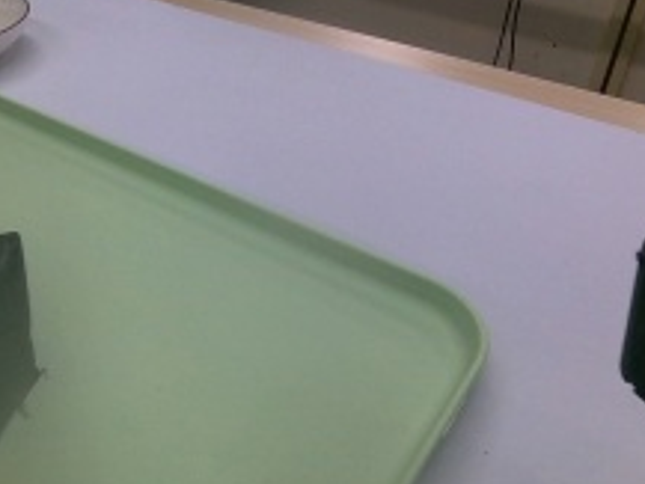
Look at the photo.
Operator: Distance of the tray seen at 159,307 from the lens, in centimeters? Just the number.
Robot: 25.7
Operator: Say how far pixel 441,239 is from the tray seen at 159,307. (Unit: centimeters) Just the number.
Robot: 13.5
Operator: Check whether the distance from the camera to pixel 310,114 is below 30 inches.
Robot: Yes.
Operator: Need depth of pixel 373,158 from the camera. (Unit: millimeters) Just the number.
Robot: 368
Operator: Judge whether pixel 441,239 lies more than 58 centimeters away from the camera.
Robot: No.
